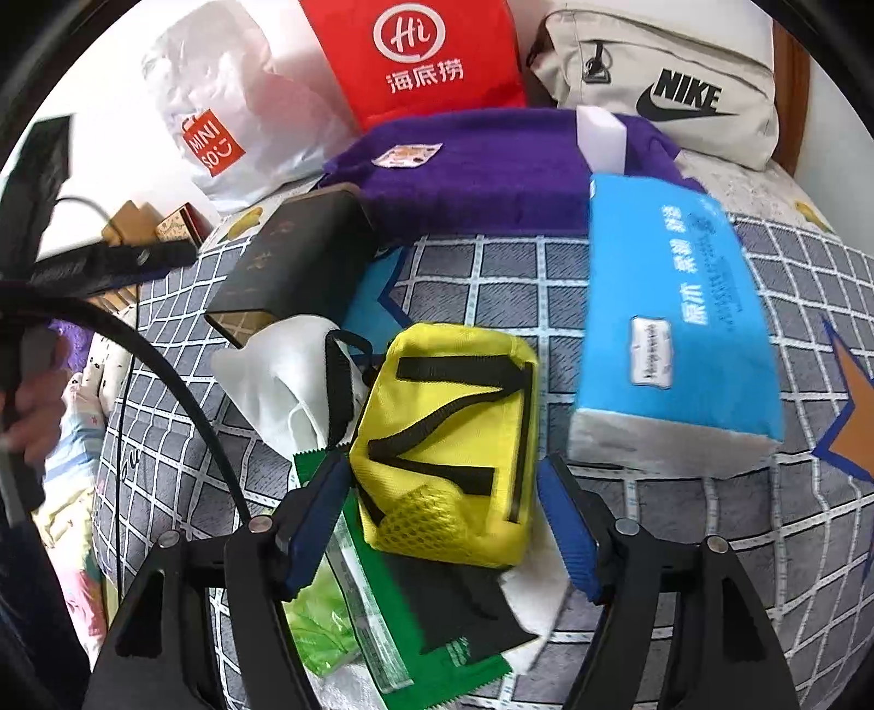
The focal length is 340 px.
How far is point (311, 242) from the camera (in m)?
0.181
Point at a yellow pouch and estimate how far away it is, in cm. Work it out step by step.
Position in the image: (444, 447)
Edges: (357, 434), (536, 452)
Apparent size = √((536 - 357)² + (452 - 434)²) = 180 px
Actual size ≈ 6.8 cm
Distance = focal length · actual size / apparent size = 340 · 6.8 / 180 = 12.8 cm
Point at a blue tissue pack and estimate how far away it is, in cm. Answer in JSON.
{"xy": [678, 392], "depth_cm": 9.0}
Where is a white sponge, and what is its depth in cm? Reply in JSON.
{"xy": [602, 136], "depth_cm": 21.0}
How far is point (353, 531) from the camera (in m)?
0.118
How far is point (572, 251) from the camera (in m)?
0.205
